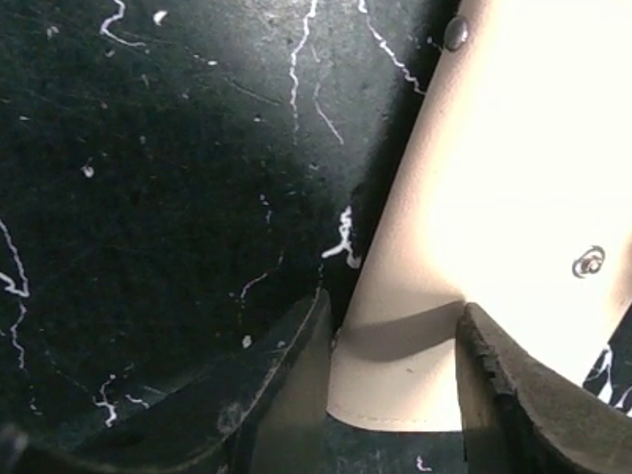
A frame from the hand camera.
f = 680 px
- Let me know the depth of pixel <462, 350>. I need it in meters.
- Estimated at 0.140 meters.
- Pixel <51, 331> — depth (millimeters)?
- About 135 millimeters from the camera.
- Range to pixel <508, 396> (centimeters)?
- Somewhere near 9.0 centimeters.
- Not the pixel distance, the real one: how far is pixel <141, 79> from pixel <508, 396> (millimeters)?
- Just about 78 millimeters.
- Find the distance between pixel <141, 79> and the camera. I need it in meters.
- The camera is 0.117 meters from pixel <141, 79>.
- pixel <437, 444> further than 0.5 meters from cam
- No.
